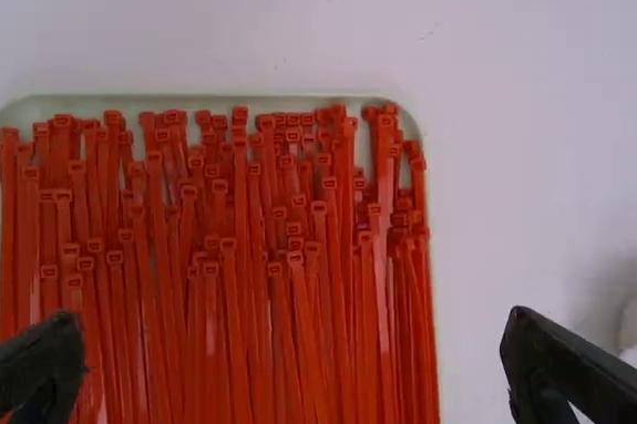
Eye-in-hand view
Could you estimate how far the pale green tray at (195, 100) is from the fingertips of the gripper?
7.8 inches
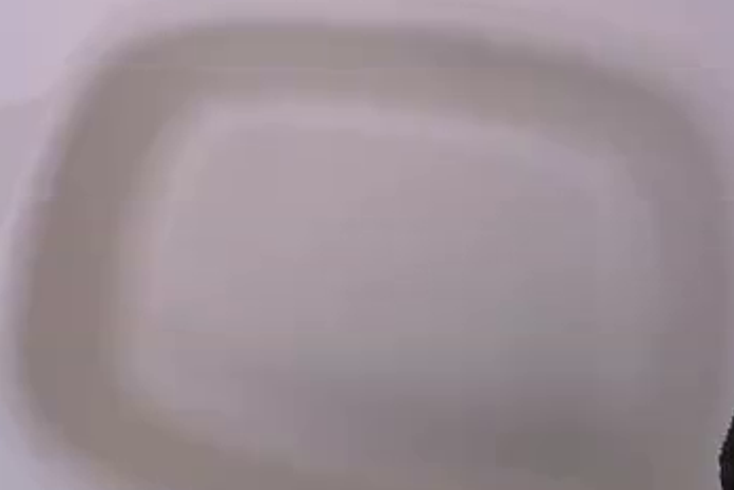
Could you estimate how far the white dish at (370, 279) is from the fingertips of the gripper?
5.9 inches
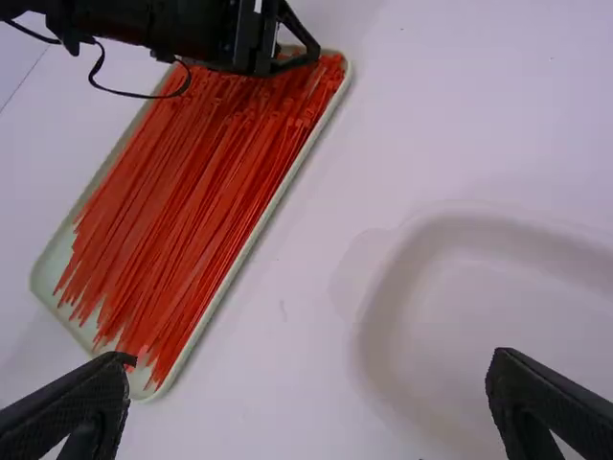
Could you estimate how far the smooth shallow white dish at (460, 287) is from the fingertips of the gripper?
7.4 inches
